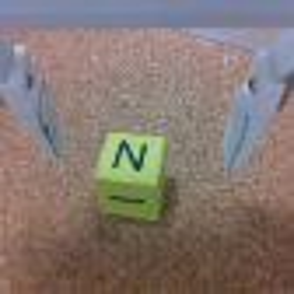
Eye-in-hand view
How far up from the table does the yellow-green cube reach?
About 3.4 centimeters
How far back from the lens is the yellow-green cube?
About 19.6 centimeters
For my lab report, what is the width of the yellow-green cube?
About 3.5 centimeters
